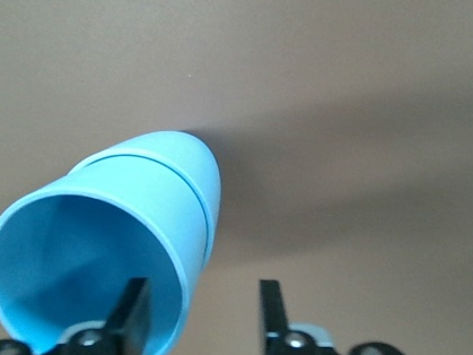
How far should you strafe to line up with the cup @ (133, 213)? From here, 1.0 inches left.
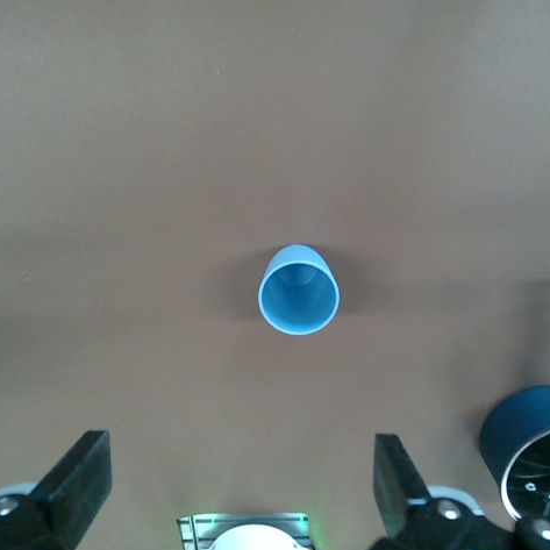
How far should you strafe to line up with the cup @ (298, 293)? From here, 1.6 inches right.
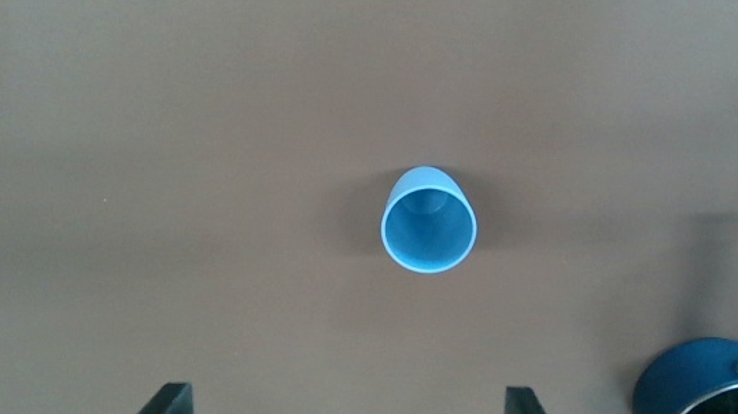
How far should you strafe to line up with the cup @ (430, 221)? From here, 2.2 inches right.
